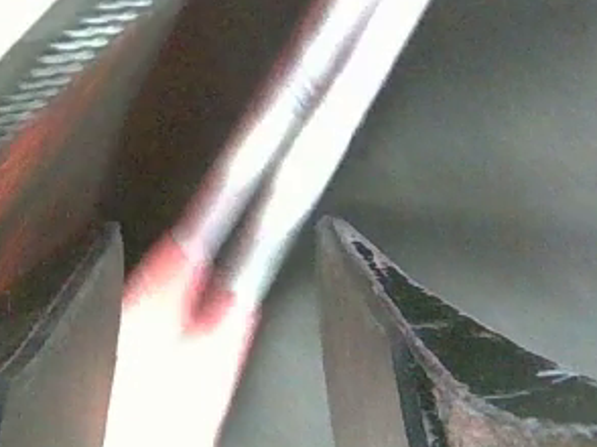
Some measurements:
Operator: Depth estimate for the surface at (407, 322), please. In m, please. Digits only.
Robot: 0.098
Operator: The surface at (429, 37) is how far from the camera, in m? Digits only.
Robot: 0.165
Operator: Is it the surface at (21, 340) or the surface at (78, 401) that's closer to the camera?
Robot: surface at (21, 340)
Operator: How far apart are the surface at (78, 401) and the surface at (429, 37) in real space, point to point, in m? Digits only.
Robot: 0.102
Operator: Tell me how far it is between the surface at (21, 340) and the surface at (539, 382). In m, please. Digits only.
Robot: 0.054
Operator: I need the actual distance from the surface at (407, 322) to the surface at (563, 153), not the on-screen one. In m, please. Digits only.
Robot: 0.077
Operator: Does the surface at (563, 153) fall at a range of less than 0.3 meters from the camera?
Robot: yes
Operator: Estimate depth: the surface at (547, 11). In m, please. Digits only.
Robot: 0.153
